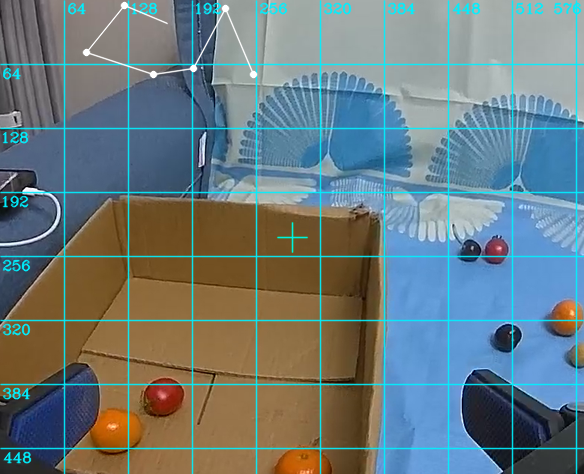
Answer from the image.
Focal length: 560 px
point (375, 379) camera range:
13.5 in
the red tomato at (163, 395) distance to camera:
17.6 in
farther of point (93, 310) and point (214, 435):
point (93, 310)
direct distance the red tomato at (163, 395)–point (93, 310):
5.7 in
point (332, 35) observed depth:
32.2 in
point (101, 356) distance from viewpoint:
20.1 in
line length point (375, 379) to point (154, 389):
8.0 in
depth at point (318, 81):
33.1 in
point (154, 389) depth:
17.7 in
